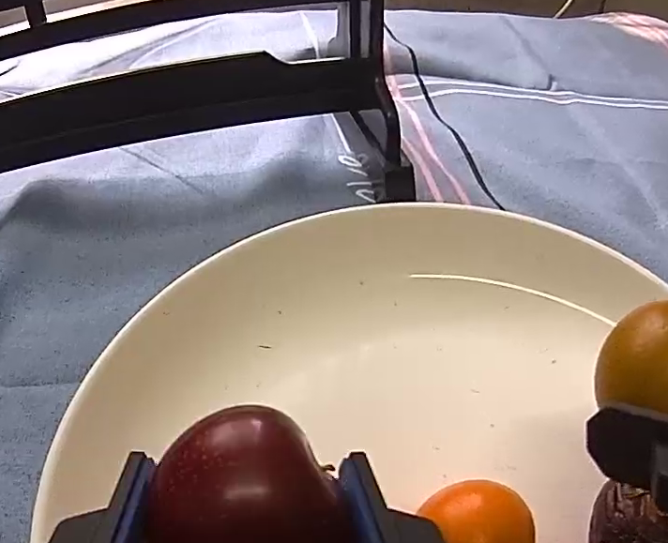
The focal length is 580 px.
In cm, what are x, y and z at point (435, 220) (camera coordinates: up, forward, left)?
(2.2, 24.1, -4.3)

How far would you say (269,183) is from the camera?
1.038 ft

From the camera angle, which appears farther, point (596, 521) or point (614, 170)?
point (614, 170)

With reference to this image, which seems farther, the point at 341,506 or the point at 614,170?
the point at 614,170

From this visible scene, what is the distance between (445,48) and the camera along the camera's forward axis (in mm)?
453

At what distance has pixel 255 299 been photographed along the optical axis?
21.9 cm

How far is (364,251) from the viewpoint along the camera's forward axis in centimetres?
23.6

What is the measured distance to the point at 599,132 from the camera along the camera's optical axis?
371 mm

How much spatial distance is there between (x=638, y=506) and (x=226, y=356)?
0.152 m

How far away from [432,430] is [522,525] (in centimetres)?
6.1

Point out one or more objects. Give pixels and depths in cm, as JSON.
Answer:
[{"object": "dark red plum", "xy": [250, 518], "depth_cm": 8.9}]

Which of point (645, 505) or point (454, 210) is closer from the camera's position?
point (645, 505)

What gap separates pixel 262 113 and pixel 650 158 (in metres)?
0.260

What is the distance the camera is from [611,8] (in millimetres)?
950

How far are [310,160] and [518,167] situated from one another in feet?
0.409

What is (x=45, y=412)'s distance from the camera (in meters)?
0.204

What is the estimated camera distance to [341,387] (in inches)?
8.18

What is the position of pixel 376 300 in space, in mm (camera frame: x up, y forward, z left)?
(-11, 231, -17)
